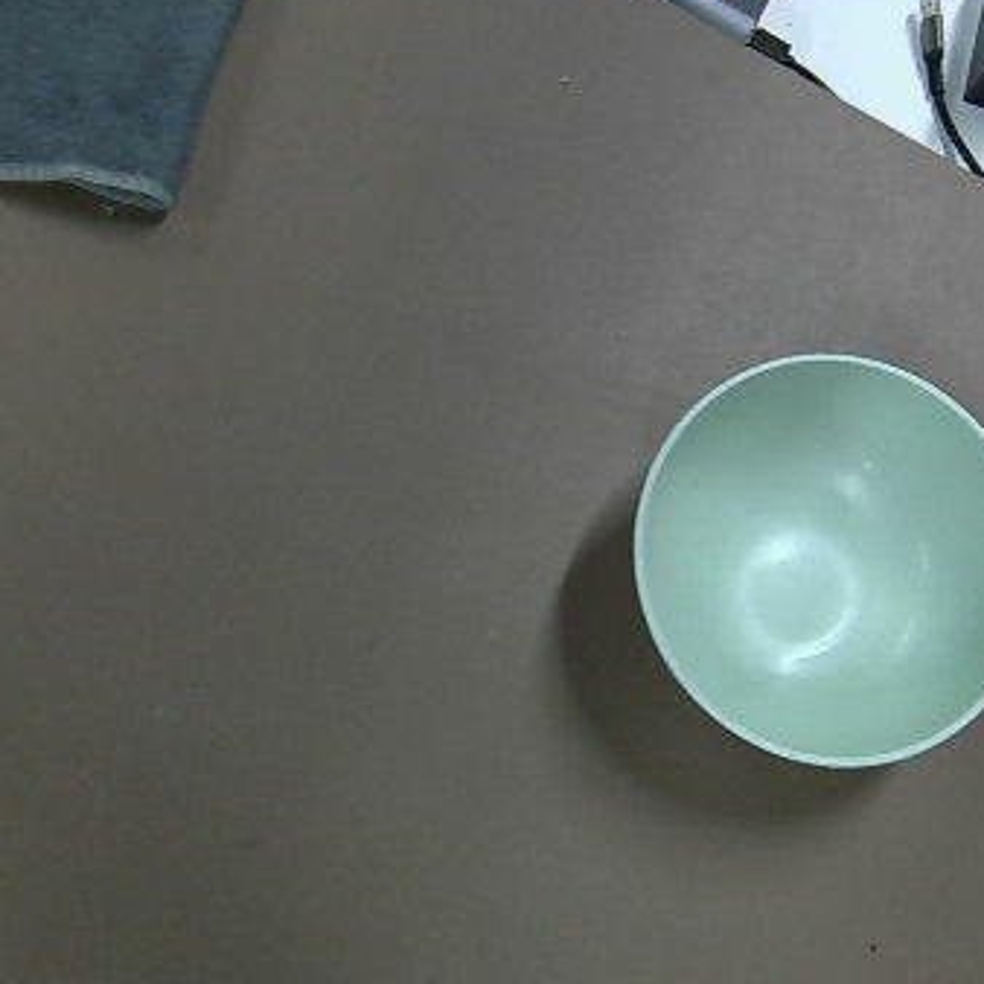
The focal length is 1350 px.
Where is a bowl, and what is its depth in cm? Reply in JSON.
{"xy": [836, 560], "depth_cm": 47.3}
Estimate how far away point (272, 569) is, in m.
0.446
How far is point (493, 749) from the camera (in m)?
0.450
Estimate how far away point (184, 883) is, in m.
0.422
